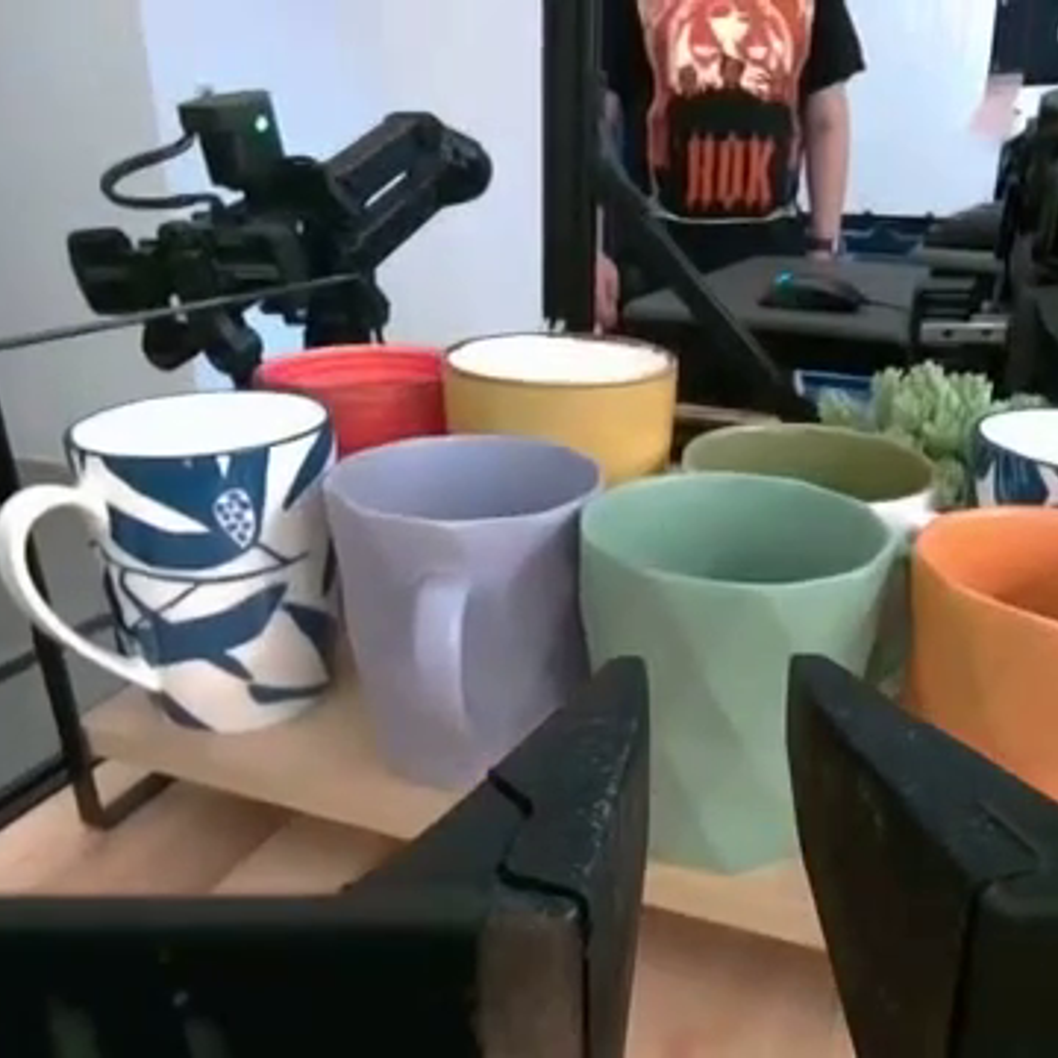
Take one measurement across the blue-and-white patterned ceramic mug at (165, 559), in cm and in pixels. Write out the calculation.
Physical span: about 11.3 cm
Opposite edges: (162, 399), (168, 716)
Span in pixels = sqrt((168 - 162)^2 + (716 - 399)^2) = 317 px
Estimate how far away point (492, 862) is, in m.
0.06
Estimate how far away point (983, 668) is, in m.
0.24
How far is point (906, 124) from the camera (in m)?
3.15
